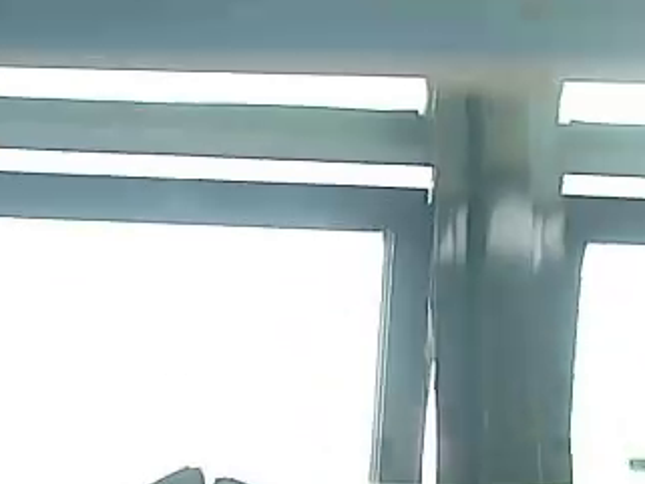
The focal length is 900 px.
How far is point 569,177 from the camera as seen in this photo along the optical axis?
2.726 ft

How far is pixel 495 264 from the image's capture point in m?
0.794

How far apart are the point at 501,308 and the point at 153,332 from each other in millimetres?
329

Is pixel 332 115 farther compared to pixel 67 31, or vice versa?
pixel 332 115

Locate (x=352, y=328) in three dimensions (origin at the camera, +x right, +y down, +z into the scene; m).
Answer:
(0.029, 0.083, 0.866)

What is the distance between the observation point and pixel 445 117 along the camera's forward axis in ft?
2.662

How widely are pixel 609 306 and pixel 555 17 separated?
27.6 centimetres

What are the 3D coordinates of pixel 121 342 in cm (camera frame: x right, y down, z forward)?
(-19.5, 9.7, 86.8)

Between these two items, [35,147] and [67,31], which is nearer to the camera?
[67,31]

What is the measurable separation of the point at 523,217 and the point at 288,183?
219 mm

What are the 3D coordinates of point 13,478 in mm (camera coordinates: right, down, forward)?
(-300, 230, 855)

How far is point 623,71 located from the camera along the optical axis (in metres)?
0.745

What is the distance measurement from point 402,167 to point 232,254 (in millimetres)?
181

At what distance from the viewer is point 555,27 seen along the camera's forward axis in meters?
0.748

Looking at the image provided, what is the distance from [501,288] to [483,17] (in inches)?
8.89

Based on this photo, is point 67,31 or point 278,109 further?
point 278,109

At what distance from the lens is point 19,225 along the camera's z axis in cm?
87.4

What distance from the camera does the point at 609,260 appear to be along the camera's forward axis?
0.860 m

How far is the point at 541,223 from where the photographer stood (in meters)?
0.803

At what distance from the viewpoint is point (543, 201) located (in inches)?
31.70

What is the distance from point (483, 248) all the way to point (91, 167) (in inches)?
14.64
